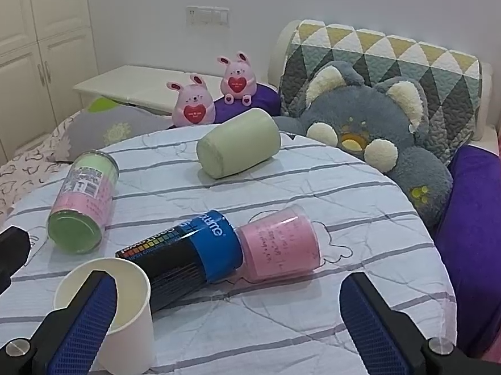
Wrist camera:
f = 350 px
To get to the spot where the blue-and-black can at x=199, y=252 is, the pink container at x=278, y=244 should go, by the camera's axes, 70 mm to the left, 6 mm down and 6 mm back.
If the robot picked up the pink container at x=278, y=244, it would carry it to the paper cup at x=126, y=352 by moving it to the left in the frame.
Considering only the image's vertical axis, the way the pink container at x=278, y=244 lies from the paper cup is up.
